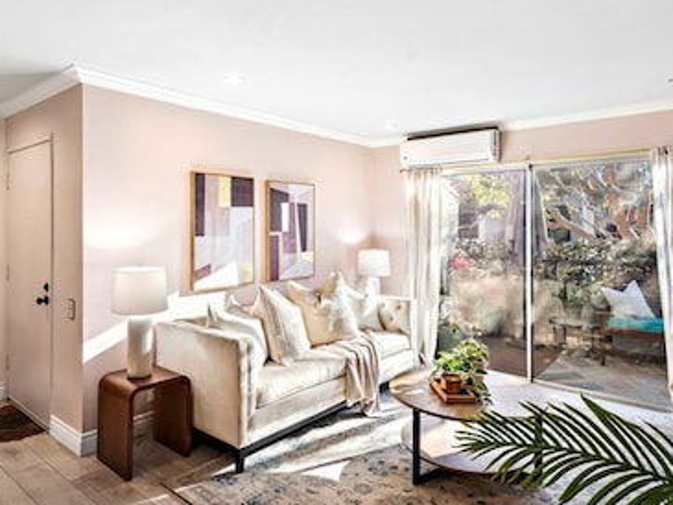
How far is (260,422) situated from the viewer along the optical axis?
307 centimetres

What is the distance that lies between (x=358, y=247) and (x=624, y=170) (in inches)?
103

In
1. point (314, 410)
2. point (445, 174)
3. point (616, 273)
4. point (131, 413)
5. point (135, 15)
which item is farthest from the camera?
point (445, 174)

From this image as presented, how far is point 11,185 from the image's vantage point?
3.84 m

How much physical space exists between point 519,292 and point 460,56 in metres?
2.58

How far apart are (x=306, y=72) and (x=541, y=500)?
2.77m

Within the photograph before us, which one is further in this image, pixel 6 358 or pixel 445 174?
pixel 445 174

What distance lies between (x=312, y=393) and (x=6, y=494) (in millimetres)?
1795

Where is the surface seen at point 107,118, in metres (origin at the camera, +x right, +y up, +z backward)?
(-1.49, 0.88, -3.16)

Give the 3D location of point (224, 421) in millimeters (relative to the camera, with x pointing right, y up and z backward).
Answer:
(-675, -998, -2995)

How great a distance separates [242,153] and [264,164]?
10.7 inches

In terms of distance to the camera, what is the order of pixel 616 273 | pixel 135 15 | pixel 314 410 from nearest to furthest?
pixel 135 15 < pixel 314 410 < pixel 616 273

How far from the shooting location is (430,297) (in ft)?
16.8

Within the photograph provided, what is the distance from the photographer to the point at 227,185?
154 inches

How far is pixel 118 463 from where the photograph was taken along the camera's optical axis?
2.89 metres

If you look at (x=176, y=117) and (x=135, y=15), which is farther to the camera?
(x=176, y=117)

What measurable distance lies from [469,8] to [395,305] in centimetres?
285

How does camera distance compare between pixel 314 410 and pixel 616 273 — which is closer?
pixel 314 410

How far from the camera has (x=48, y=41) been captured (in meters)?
2.52

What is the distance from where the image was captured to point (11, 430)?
11.4ft

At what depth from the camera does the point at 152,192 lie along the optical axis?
344cm

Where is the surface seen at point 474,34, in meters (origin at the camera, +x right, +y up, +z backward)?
(0.70, 1.12, -2.50)

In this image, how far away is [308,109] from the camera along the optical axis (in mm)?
4075
